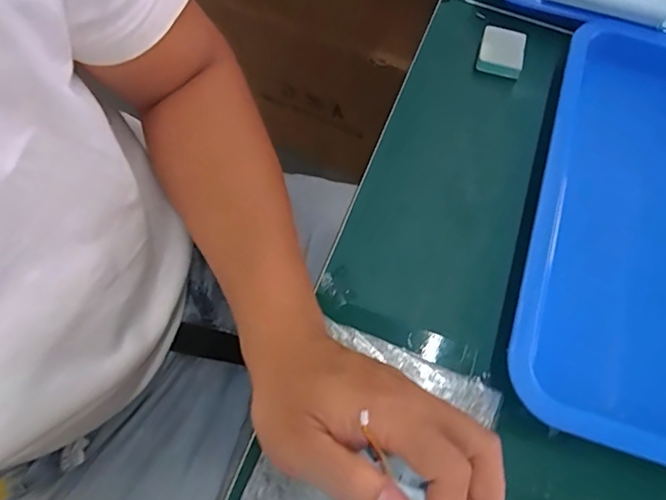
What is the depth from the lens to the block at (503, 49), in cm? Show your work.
Edges: (508, 29), (496, 75)
True size across the view ≈ 4.2 cm
Size in pixels = sqrt((508 - 496)^2 + (75 - 29)^2) = 48 px
Focal length ≈ 510 px
Distance from the camera = focal length * true size / size in pixels = 510 * 4.2 / 48 = 44.6 cm
